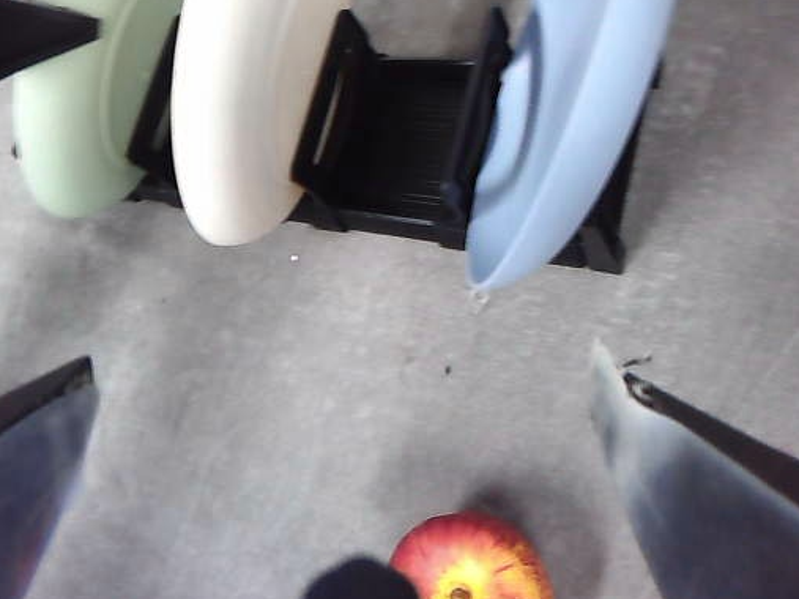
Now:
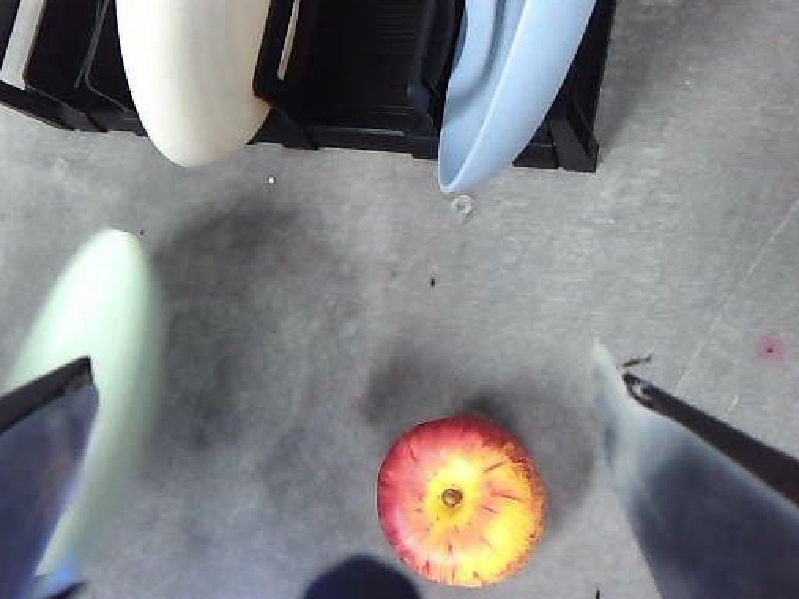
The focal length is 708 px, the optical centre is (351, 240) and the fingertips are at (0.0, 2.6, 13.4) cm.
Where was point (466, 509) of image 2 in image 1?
out of view
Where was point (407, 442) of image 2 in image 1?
[417, 536]
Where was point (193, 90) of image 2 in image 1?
[234, 174]
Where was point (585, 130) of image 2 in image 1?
[611, 231]
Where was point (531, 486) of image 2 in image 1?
[540, 589]
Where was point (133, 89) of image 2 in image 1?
[177, 165]
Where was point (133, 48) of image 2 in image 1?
[183, 132]
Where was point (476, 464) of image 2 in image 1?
[486, 564]
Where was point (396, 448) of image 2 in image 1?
[406, 542]
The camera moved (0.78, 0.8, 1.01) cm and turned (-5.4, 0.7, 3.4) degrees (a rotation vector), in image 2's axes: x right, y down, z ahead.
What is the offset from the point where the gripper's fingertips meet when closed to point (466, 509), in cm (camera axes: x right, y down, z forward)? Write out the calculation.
Match in image 1: out of view, so can't triangulate
Depth by eye: about 29.3 cm
Right of the camera = (x - centre x) * depth / focal length = (466 - 351) * 29.3 / 708 = 4.8 cm
Down from the camera = (y - centre y) * depth / focal length = (509 - 240) * 29.3 / 708 = 11.1 cm
Offset = (right, down, depth) - fingertips = (4.8, 11.1, 29.3) - (0.0, 2.6, 13.4) = (4.8, 8.5, 15.9) cm
Between the fingers? no
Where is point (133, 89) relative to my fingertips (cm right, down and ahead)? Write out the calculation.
Match in image 1: (177, 165)
Lens distortion: small
With the camera's turn undone = (177, 165) rotated by (5.4, -0.7, -3.4) degrees = (159, 107)
Parallax in x = 159 - 133 = 26 px
Pixels from centre = 159 - 351 = -192 px
Depth = (focal length * move right - pixels from centre * move ahead) / parallax = (708 * 0.78 - (-192) * 1.01) / 26 = (552.24 - (-193.92)) / 26 = 746.16 / 26 = 28.7 cm
Right of the camera = (x - centre x) * depth / focal length = (133 - 351) * 28.7 / 708 = -8.8 cm
Down from the camera = (y - centre y) * depth / focal length = (89 - 240) * 28.7 / 708 = -6.1 cm
Offset = (right, down, depth) - fingertips = (-8.8, -6.1, 28.7) - (0.0, 2.6, 13.4) = (-8.8, -8.7, 15.3) cm
Between the fingers? no
